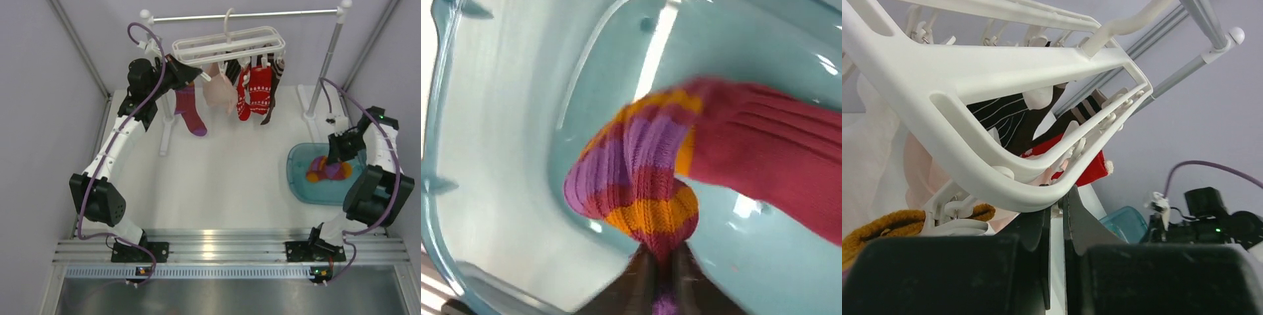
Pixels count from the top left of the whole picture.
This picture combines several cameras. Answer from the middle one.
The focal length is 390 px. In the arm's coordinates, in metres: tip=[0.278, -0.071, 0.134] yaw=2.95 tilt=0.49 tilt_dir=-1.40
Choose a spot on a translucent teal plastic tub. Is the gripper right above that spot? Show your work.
Translucent teal plastic tub: at (486, 153)
Where the gripper would land: (697, 167)
Gap right in the picture ≈ -0.159 m
Gap up in the picture ≈ -0.009 m, ignoring height (the point only appears above the landing spot because of the viewpoint)
Picture right, in the arm's axes = (cos(yaw), sin(yaw)) = (cos(2.95), sin(2.95)) = (-0.982, 0.190)
Picture up, in the arm's axes = (-sin(yaw), cos(yaw)) = (-0.190, -0.982)
Move = gap right * picture right + gap up * picture up = -0.159 * (-0.982, 0.190) + (-0.009) * (-0.190, -0.982) = (0.158, -0.021) m
Goal = tip + move = (0.278, -0.071) + (0.158, -0.021) = (0.436, -0.092) m
Distance to move = sqrt(0.158^2 + (-0.021)^2) = 0.159 m
Lined up (within 0.02 m)? 0.159 >= 0.02, so no
